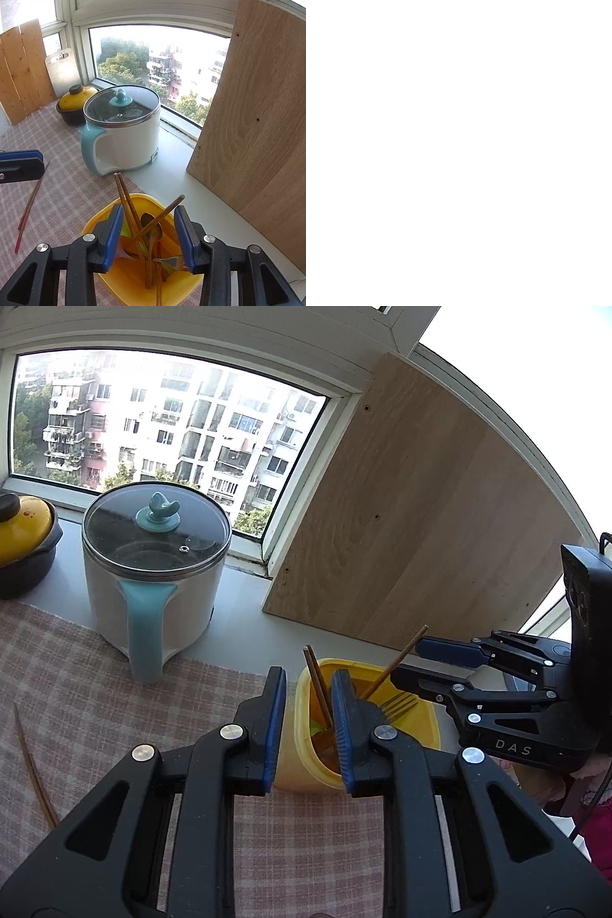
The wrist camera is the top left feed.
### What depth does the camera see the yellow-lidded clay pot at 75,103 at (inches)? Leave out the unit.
17.6

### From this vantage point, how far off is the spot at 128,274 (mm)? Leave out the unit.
221

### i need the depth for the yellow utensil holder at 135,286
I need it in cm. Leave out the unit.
18.3

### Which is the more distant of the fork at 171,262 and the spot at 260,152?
spot at 260,152

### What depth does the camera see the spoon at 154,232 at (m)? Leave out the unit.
0.200

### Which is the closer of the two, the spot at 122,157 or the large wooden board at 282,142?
large wooden board at 282,142

